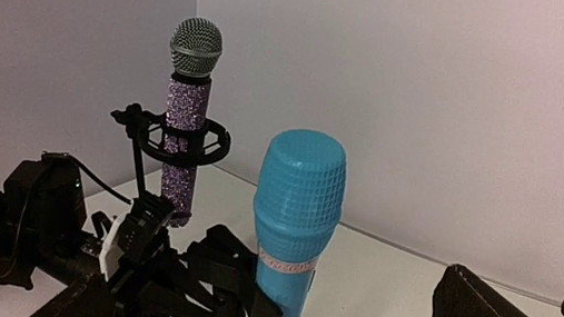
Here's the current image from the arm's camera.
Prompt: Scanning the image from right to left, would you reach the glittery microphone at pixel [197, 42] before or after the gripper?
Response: after

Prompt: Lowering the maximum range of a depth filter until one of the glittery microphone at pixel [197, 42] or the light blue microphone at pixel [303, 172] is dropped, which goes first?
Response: the glittery microphone

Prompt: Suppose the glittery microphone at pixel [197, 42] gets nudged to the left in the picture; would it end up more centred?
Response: no

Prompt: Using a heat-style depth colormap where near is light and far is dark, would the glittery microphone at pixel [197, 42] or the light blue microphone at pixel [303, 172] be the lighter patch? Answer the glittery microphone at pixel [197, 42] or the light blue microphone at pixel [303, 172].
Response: the light blue microphone

